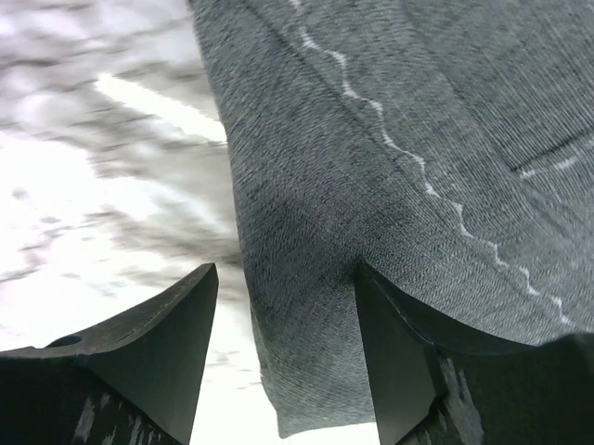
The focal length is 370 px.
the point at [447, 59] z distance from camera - 0.12 m
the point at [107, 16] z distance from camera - 0.12 m
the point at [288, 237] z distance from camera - 0.14 m
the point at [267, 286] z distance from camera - 0.15 m
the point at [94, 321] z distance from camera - 0.19 m
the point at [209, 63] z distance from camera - 0.12 m
